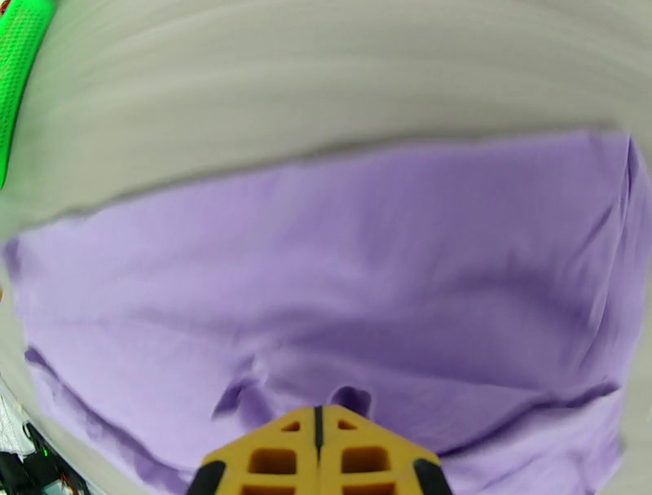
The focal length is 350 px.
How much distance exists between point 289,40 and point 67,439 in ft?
1.715

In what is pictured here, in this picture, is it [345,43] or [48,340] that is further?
[48,340]

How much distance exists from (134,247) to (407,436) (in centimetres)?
20.8

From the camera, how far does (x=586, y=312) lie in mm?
131

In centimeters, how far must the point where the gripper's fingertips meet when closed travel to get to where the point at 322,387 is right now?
8.2

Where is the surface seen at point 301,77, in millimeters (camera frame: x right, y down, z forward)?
(-12, -93, 166)

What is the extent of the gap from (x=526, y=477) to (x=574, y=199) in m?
0.163

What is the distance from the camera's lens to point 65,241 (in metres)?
0.241

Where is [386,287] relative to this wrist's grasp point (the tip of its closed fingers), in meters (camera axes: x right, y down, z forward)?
(0.028, -0.032, 0.072)

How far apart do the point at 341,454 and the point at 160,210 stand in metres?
0.186

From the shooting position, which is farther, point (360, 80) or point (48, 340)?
point (48, 340)

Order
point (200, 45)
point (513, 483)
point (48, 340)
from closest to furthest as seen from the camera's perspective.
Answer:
point (513, 483) < point (200, 45) < point (48, 340)

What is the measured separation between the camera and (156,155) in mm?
199

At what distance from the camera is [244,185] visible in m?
0.180

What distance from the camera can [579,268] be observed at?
0.131 m

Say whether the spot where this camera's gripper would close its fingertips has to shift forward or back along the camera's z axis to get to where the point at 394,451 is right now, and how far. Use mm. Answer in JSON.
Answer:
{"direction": "back", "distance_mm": 25}

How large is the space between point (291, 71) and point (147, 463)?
1.061 ft

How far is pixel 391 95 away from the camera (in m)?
0.153

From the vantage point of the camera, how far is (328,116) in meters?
0.164

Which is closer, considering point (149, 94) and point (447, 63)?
point (447, 63)

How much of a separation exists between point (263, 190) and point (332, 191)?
3.8cm

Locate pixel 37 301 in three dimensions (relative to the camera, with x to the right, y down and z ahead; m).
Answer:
(-0.327, 0.057, 0.276)

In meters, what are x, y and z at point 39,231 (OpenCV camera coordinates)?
(-0.301, -0.021, 0.261)

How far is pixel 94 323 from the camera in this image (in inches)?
9.22

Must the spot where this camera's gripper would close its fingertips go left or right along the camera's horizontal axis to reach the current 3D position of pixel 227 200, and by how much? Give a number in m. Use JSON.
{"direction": "left", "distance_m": 0.055}

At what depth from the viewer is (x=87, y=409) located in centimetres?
25.7

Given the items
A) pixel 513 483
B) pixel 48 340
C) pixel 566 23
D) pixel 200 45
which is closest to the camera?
pixel 566 23
